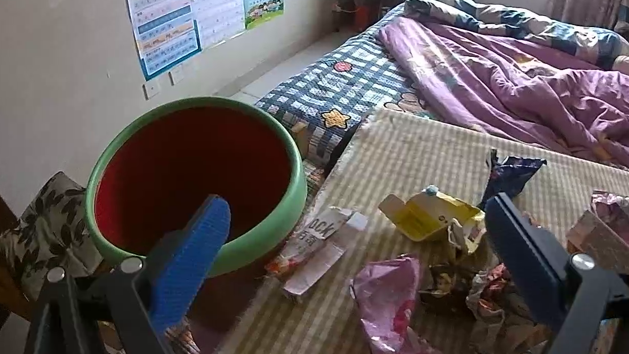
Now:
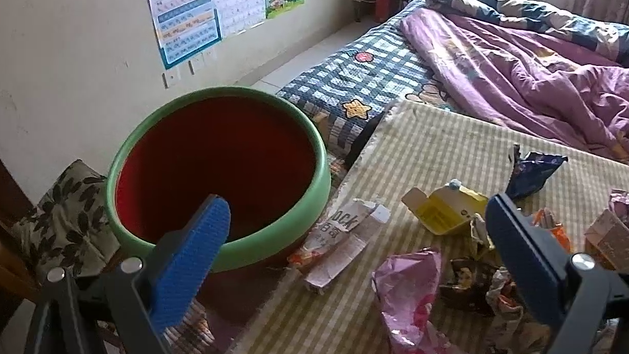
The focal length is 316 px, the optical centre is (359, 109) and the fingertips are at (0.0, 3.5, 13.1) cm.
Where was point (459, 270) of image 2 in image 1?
[439, 275]
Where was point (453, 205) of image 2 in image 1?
[431, 211]
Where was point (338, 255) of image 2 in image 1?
[315, 263]
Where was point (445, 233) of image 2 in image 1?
[423, 239]
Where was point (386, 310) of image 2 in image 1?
[366, 317]
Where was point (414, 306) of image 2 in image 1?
[393, 312]
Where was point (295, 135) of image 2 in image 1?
[272, 144]
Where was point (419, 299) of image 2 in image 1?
[398, 305]
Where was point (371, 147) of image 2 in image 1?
[347, 155]
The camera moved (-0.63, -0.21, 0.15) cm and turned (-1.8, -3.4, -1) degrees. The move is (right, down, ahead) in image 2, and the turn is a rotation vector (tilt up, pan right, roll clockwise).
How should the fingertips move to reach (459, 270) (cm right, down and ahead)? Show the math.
Match in image 1: (439, 275)
Lens distortion: too large to triangulate
Depth by eye ≈ 23.4 cm
Right of the camera ≈ 8.5 cm
Down from the camera ≈ 13.7 cm
Offset = (right, down, depth) − fingertips = (8.5, 13.7, 23.4) − (0.0, 3.5, 13.1) = (8.5, 10.2, 10.3) cm
Would the fingertips close on that exact spot? no
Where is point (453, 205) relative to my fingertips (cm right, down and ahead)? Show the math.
Match in image 1: (431, 211)
Lens distortion: small
With the camera's turn undone = (431, 211) rotated by (1.8, 3.4, 1) degrees = (448, 203)
Disparity in x = 448 − 453 = -5 px, too small to triangulate
Depth by eye ≈ 29.3 cm
Right of the camera ≈ 9.3 cm
Down from the camera ≈ 9.6 cm
Offset = (right, down, depth) − fingertips = (9.3, 9.6, 29.3) − (0.0, 3.5, 13.1) = (9.3, 6.1, 16.2) cm
Would the fingertips close on that exact spot? no
